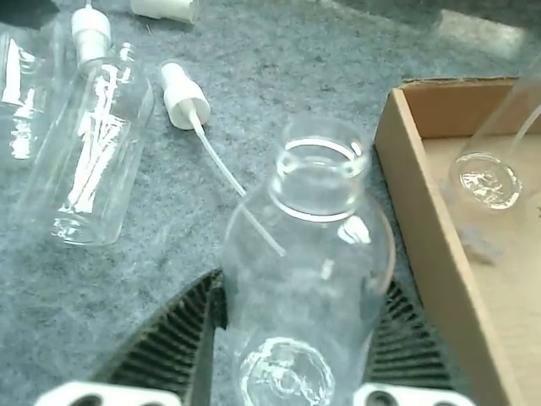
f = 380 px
### depth of the point at (377, 382)
A: 16 centimetres
B: 32 centimetres
C: 8 centimetres
C

### Give me the depth of the point at (18, 145).
A: 11 centimetres
B: 21 centimetres
C: 3 centimetres
D: 5 centimetres
B

### Give the depth of the point at (63, 280) relative to the camera.
A: 17 centimetres
B: 38 centimetres
A

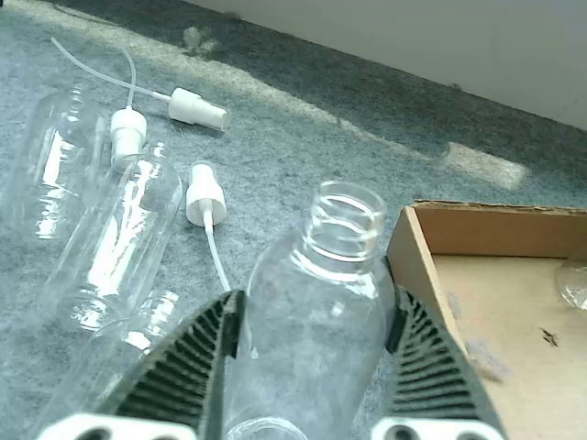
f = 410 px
### depth of the point at (89, 263)
A: 45 centimetres
B: 22 centimetres
C: 95 centimetres
D: 10 centimetres
B

### Give me the depth of the cardboard box @ (409, 253).
A: 8 centimetres
B: 13 centimetres
C: 21 centimetres
C

### Give the depth of the point at (5, 139) relative to the camera.
A: 47 centimetres
B: 9 centimetres
C: 27 centimetres
D: 15 centimetres
C

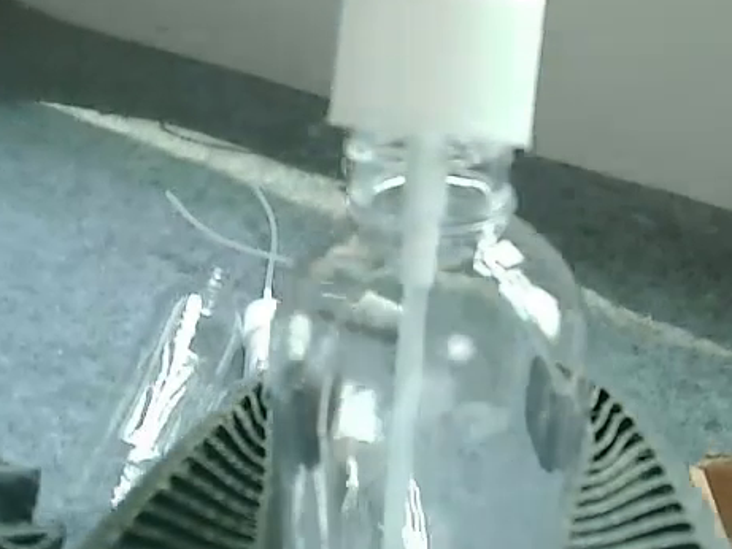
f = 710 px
### depth of the point at (210, 397)
A: 32 centimetres
B: 63 centimetres
C: 16 centimetres
A

### Give me the depth of the bottle @ (419, 359).
A: 6 centimetres
B: 12 centimetres
B

### Give the depth of the point at (24, 137) relative to the camera.
A: 49 centimetres
B: 26 centimetres
A

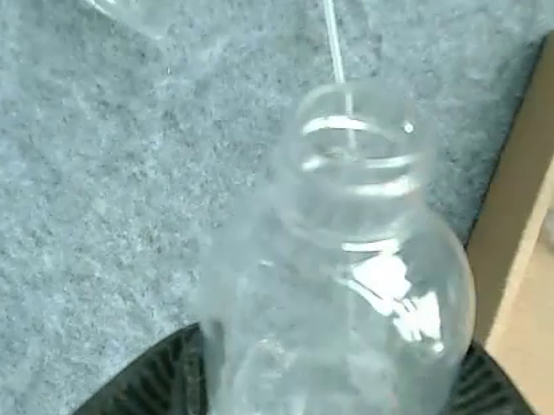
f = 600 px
### depth of the cardboard box @ (514, 207)
A: 21 centimetres
B: 11 centimetres
A

### Give me the depth of the point at (48, 147).
A: 38 centimetres
B: 22 centimetres
C: 117 centimetres
D: 67 centimetres
B

### Give the depth of the point at (446, 124) relative to the camera.
A: 14 centimetres
B: 23 centimetres
B

